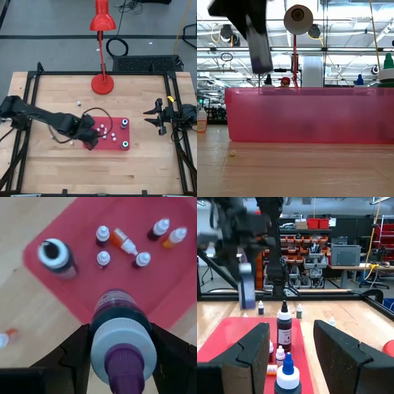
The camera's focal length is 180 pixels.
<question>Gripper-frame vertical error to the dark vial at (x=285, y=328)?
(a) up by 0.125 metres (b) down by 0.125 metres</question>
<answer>b</answer>
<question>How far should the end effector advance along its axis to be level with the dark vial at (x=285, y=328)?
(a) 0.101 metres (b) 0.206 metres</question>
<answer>b</answer>
